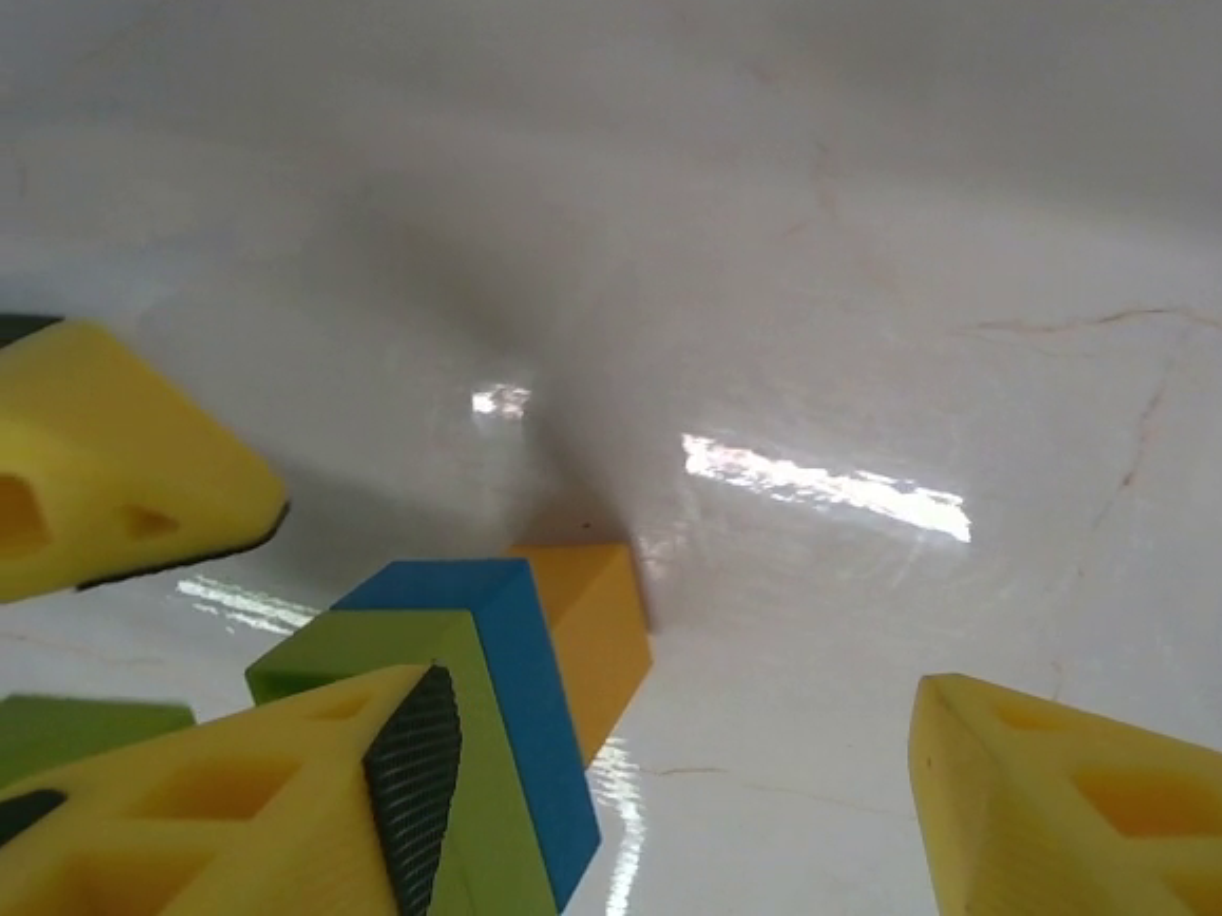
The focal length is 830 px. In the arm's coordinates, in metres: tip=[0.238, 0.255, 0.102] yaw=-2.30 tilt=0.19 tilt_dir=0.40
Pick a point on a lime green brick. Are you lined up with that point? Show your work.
Lime green brick: at (492, 851)
Spot straight below the gripper: (754, 412)
Error right in the picture ~ -0.033 m
Error up in the picture ~ -0.048 m
Picture right, in the arm's axes = (cos(yaw), sin(yaw)) = (cos(-2.30), sin(-2.30)) = (-0.666, -0.746)
Picture up, in the arm's axes = (-sin(yaw), cos(yaw)) = (0.746, -0.666)
Move = error right * picture right + error up * picture up = -0.033 * (-0.666, -0.746) + (-0.048) * (0.746, -0.666) = (-0.014, 0.057) m
Target = tip + move = (0.238, 0.255) + (-0.014, 0.057) = (0.224, 0.312) m
Distance to move = sqrt((-0.014)**2 + 0.057**2) = 0.059 m
Lined up (within 0.02 m)? 0.059 >= 0.02, so no
